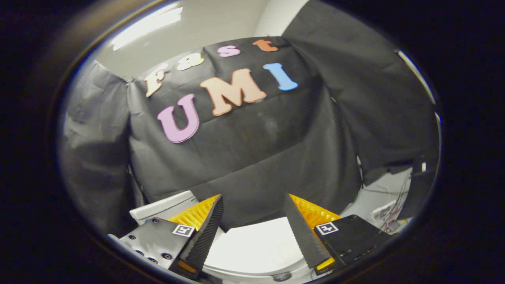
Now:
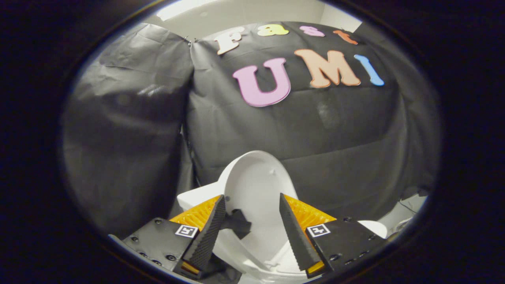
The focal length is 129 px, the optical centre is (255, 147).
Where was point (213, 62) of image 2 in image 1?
[144, 105]
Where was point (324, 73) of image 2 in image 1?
[226, 98]
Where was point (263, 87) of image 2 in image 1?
[179, 125]
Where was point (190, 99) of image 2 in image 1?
[130, 143]
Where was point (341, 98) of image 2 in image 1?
[246, 116]
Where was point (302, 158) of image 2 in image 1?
[222, 178]
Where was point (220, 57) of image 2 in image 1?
[149, 99]
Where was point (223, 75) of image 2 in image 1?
[151, 118]
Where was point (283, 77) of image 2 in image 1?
[192, 112]
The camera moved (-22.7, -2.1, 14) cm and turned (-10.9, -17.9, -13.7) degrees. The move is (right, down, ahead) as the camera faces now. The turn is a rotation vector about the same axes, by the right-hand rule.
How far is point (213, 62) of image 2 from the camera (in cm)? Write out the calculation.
In image 1: (144, 105)
Lens distortion: too large to triangulate
Depth by eye ≈ 67.6 cm
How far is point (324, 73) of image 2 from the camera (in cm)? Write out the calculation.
In image 1: (226, 98)
Lens distortion: too large to triangulate
Depth by eye ≈ 50.4 cm
